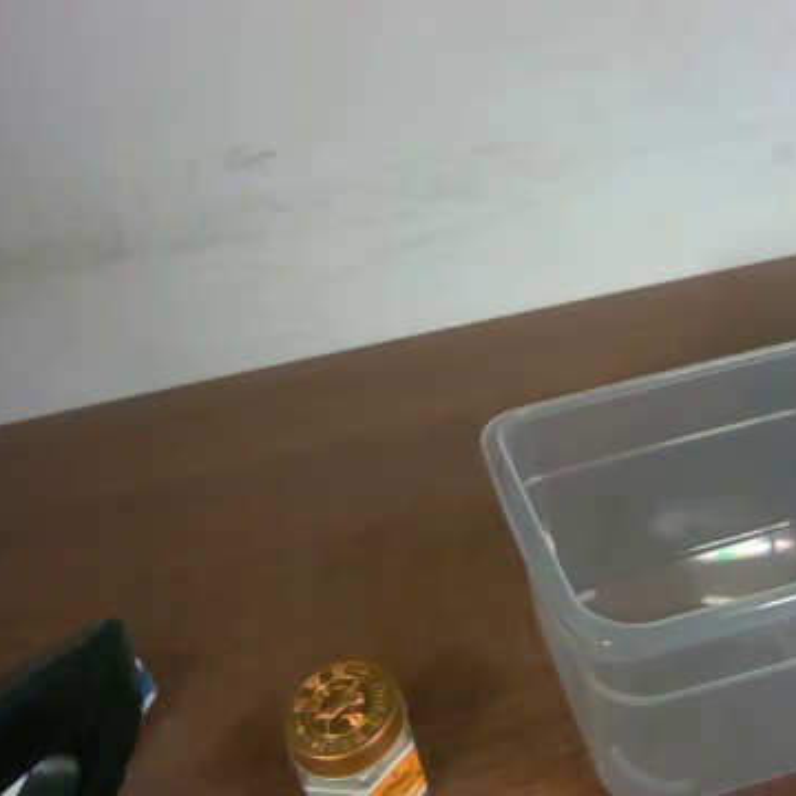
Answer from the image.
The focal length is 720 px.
Query: Along the direction of approach, how far does the jar lie ahead of the tips, in metres? Round it. Answer in JSON.
Result: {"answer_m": 0.08}
Query: Along the direction of approach, how far does the container near 741,489 lie ahead of the tips, in metres? Round it. Answer in JSON.
Result: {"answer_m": 0.22}
Query: gripper to the container near 741,489: go left or go right? Answer in JSON.
Result: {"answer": "right"}
Query: Checking alignment with the jar: does the arm go left or right? Answer in JSON.
Result: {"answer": "left"}
